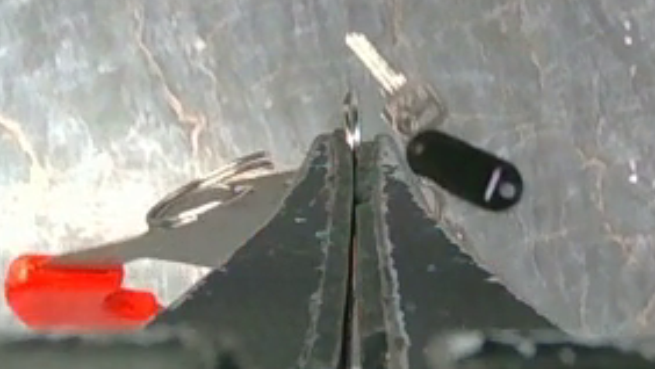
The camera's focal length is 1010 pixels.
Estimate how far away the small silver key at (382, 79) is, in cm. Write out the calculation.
True size ≈ 5.1 cm
Edge pixels: (346, 43), (431, 128)
Apparent size = √((431 − 346)² + (128 − 43)²) = 120 px
Depth = focal length × true size ÷ apparent size = 1010 × 5.1 ÷ 120 = 42.9 cm
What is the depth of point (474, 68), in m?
0.420
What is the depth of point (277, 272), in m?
0.092
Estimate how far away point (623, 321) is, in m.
0.378
